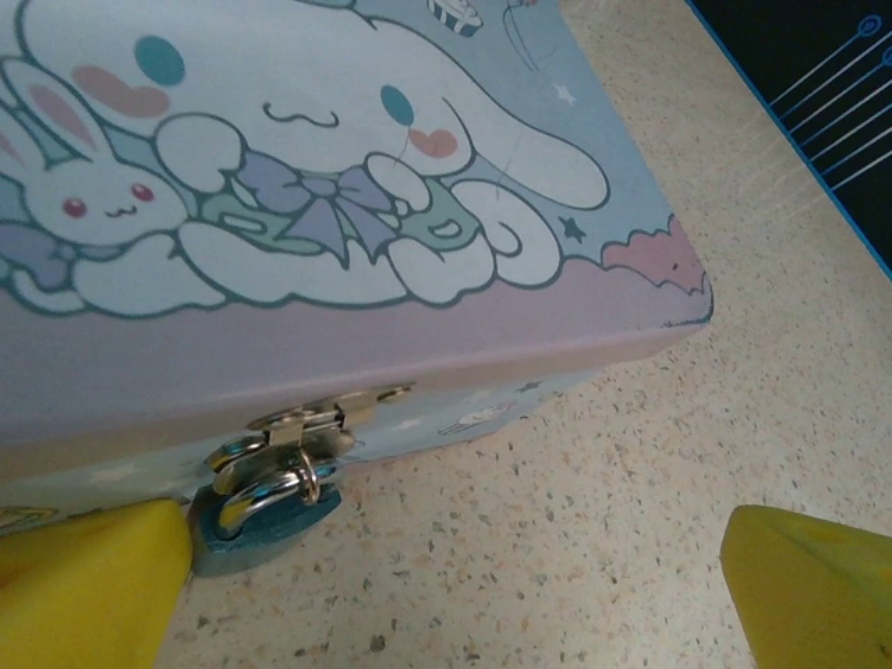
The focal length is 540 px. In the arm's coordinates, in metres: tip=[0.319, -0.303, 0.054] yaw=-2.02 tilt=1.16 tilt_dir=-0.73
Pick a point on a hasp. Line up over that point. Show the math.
Hasp: at (312, 418)
Where the gripper would land: (355, 573)
Offset right in the image ≈ -0.032 m
Offset up in the image ≈ 0.007 m
Image right, in the arm's axes = (cos(yaw), sin(yaw)) = (cos(-2.02), sin(-2.02)) = (-0.434, -0.901)
Image up, in the arm's axes = (-sin(yaw), cos(yaw)) = (0.901, -0.434)
Move = offset right × image right + offset up × image up = -0.032 × (-0.434, -0.901) + 0.007 × (0.901, -0.434) = (0.020, 0.026) m
New position = tip + move = (0.319, -0.303) + (0.020, 0.026) = (0.339, -0.277) m
Distance to move = √(0.020² + 0.026²) = 0.033 m
Already lined up (within 0.02 m)? 0.033 ≥ 0.02, so no
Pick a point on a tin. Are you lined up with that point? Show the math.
Tin: at (420, 347)
Where the gripper would land: (355, 573)
Offset right in the image ≈ -0.024 m, ignoring height (the point only appears right of the landing spot because of the viewpoint)
Offset up in the image ≈ 0.013 m
Image right, in the arm's axes = (cos(yaw), sin(yaw)) = (cos(-2.02), sin(-2.02)) = (-0.434, -0.901)
Image up, in the arm's axes = (-sin(yaw), cos(yaw)) = (0.901, -0.434)
Move = offset right × image right + offset up × image up = -0.024 × (-0.434, -0.901) + 0.013 × (0.901, -0.434) = (0.022, 0.016) m
New position = tip + move = (0.319, -0.303) + (0.022, 0.016) = (0.341, -0.287) m
Distance to move = √(0.022² + 0.016²) = 0.027 m
Lined up (within 0.02 m)? 0.027 ≥ 0.02, so no
